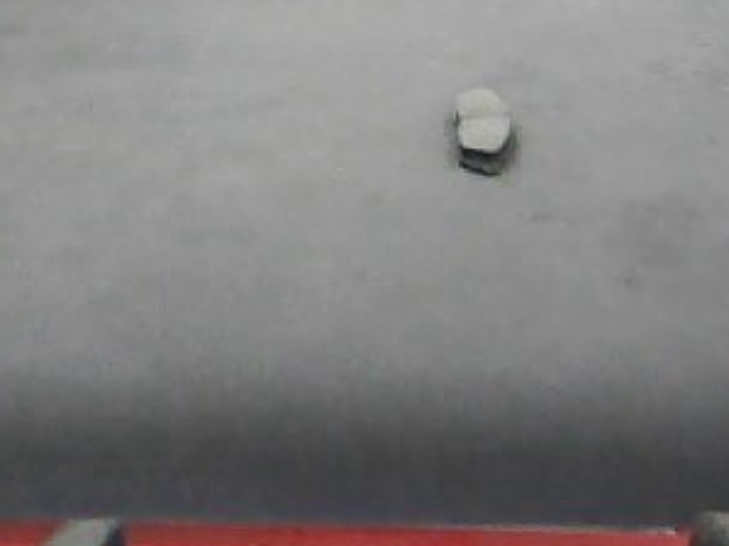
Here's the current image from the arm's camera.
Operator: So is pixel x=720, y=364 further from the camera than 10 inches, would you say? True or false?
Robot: true
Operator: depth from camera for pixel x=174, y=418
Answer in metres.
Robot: roughly 0.559 metres
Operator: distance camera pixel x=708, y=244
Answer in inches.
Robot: roughly 24.9 inches
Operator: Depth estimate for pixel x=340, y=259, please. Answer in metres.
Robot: roughly 0.648 metres
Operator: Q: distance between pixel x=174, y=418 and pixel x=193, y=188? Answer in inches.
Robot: roughly 8.4 inches
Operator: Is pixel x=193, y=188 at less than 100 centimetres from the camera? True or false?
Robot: true
